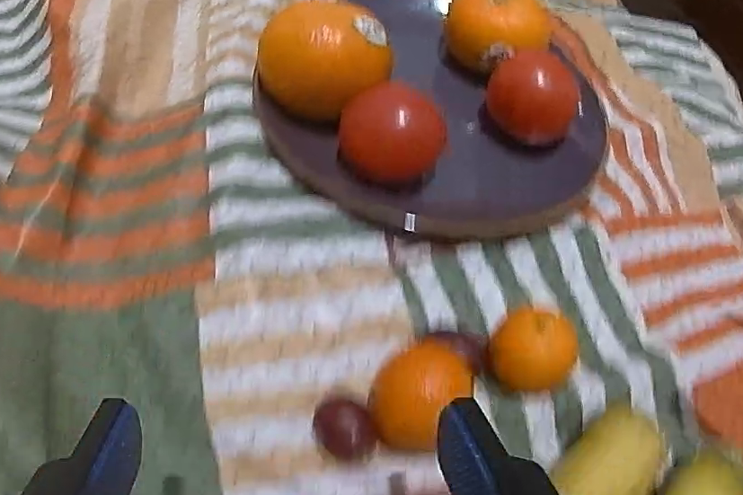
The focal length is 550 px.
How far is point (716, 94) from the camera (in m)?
0.33
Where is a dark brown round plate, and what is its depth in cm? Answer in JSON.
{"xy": [492, 187], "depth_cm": 25.4}
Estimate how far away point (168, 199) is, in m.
0.25
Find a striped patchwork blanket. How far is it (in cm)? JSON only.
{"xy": [38, 211], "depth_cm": 23.4}
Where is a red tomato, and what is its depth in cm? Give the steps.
Location: (392, 126)
Endpoints: (343, 111), (437, 158)
Size in pixels = √((437 - 343)² + (158 - 111)²) = 105 px
True size ≈ 4.6 cm
Depth = focal length × true size / size in pixels = 550 × 4.6 / 105 = 24.1 cm
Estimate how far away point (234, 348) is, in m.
0.21
